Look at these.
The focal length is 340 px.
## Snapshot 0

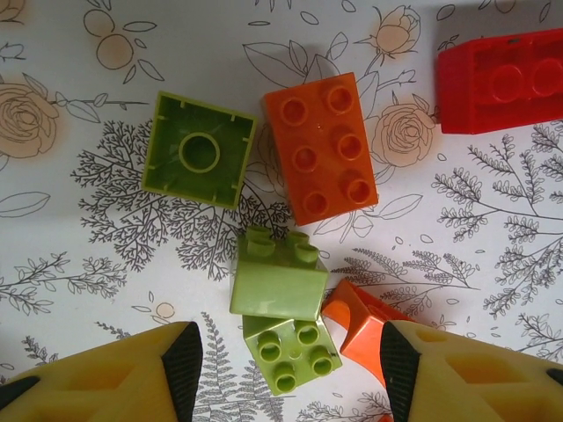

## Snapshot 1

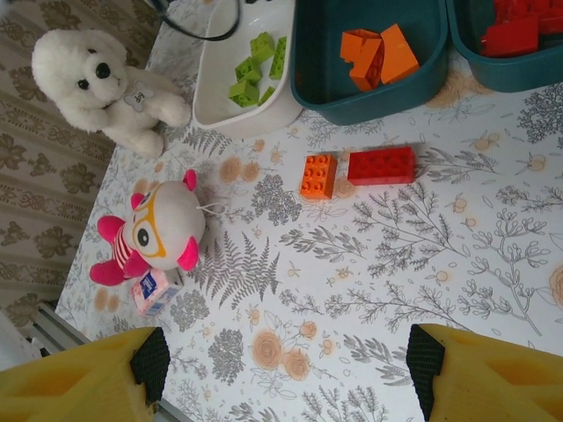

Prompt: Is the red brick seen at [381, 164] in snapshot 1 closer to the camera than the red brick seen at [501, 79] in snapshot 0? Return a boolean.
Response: False

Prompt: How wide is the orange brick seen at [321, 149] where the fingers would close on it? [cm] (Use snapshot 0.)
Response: 3.1 cm.

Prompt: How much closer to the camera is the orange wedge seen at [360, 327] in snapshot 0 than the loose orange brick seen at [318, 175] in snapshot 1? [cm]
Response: 26.3 cm.

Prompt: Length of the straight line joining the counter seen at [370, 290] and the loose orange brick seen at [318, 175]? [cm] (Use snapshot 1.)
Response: 13.6 cm.

